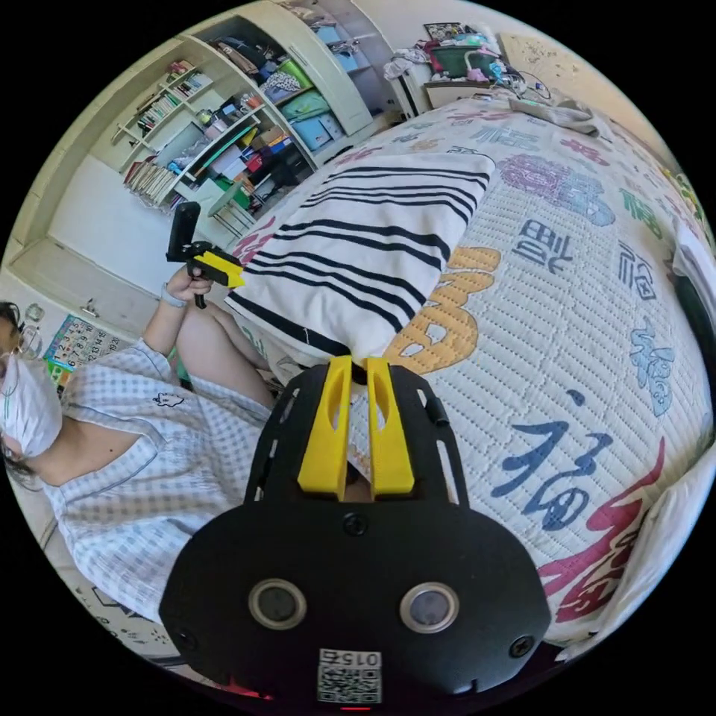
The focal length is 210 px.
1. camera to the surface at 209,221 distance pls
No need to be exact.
Depth: 120 cm.
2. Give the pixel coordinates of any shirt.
372,231
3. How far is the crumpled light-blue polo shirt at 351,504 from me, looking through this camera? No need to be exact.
I can't answer that: there isn't a crumpled light-blue polo shirt in the photo.
